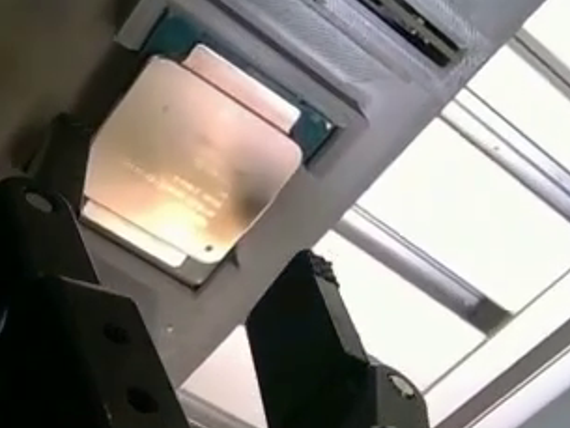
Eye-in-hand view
<question>Report the depth value at the surface at (x=270, y=167). (Unit: cm) No need to be exact. Use a full sentence.</question>
<answer>The distance from the camera to the surface at (x=270, y=167) is 17cm.</answer>
<question>Quick sanity check: the surface at (x=505, y=182) more than 10cm out from the camera? Reply YES or NO.</question>
<answer>YES</answer>
<question>Camera-wise, the surface at (x=395, y=109) or the surface at (x=507, y=384), which is closer? Use a full sentence.</question>
<answer>Between the surface at (x=395, y=109) and the surface at (x=507, y=384), the one closer to the camera is the surface at (x=395, y=109).</answer>
<question>How far does the surface at (x=219, y=34) lie from the point of view of this shot in cm? No need to be exact. Use a full sentence.</question>
<answer>The surface at (x=219, y=34) sits 16cm from the camera.</answer>
<question>dist the surface at (x=270, y=167) to the surface at (x=455, y=206) in cm? No need to be exact. Use a full sentence.</question>
<answer>The Euclidean distance from the surface at (x=270, y=167) to the surface at (x=455, y=206) measures 6cm.</answer>
<question>Find the depth of the surface at (x=455, y=206). (Unit: cm) No need to be exact. Use a full sentence.</question>
<answer>The distance between the camera and the surface at (x=455, y=206) comes out to 21cm.</answer>
